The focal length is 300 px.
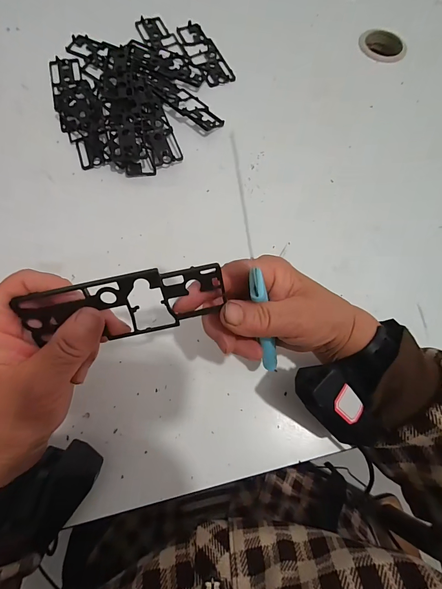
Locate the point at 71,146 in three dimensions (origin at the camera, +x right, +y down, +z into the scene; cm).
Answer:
(-17.8, -17.7, 36.3)

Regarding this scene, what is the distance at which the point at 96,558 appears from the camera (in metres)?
0.350

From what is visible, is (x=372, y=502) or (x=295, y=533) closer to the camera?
(x=295, y=533)

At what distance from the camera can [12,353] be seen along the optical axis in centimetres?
17.3

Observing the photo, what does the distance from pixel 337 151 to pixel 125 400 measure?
37.4 centimetres

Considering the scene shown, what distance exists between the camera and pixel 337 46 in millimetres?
445

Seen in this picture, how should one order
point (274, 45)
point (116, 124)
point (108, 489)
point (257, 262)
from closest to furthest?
point (257, 262) < point (108, 489) < point (116, 124) < point (274, 45)

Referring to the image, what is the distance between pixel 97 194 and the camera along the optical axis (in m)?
0.346

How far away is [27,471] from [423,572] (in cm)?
24.6

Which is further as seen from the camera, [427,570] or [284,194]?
[284,194]

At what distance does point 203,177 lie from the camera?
359 mm

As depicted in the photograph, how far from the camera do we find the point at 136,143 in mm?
348

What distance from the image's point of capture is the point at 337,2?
1.600ft

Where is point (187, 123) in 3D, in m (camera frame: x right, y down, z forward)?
(-0.042, -0.217, 0.387)

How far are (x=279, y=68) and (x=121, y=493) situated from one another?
53.5cm

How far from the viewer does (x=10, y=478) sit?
19.0cm

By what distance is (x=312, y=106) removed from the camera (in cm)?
40.5

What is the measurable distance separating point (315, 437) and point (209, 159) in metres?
0.320

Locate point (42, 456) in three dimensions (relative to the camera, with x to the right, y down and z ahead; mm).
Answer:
(-126, 114, 214)

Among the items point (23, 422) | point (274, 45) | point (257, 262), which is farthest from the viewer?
point (274, 45)

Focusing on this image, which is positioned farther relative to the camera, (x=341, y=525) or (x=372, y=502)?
(x=372, y=502)

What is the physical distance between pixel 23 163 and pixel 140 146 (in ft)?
0.459

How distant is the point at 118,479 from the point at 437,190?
1.497ft
